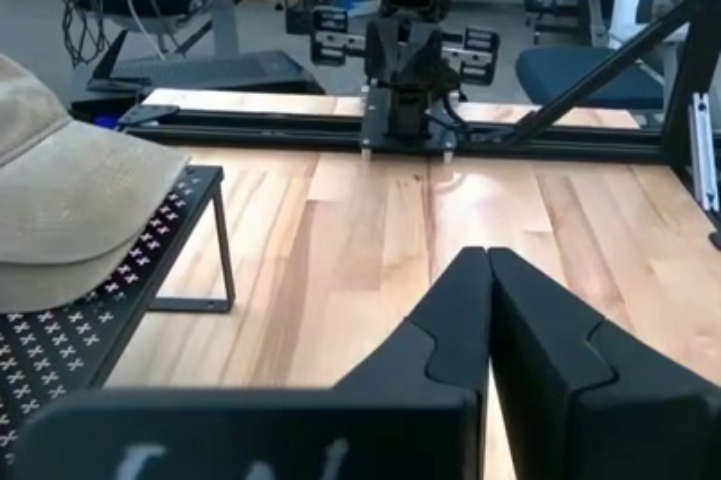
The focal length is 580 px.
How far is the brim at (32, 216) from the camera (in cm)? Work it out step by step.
Actual size ~ 6.1 cm
Opposite edges: (7, 163), (55, 264)
Size in the image = sqrt((55 - 7)**2 + (264 - 163)**2) = 112 px
Depth = focal length * actual size / size in the image = 580 * 6.1 / 112 = 31.6 cm
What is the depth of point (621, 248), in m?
0.631
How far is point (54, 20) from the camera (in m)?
3.418
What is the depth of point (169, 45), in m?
2.560
